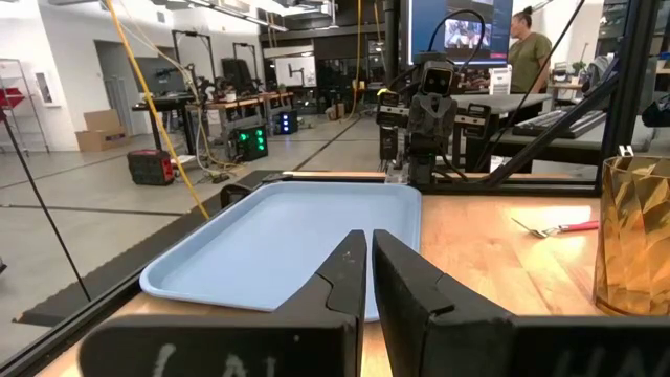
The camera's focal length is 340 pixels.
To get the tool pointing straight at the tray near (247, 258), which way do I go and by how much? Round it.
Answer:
0.15 metres left, 0.21 metres down
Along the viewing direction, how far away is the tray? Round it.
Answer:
0.51 metres
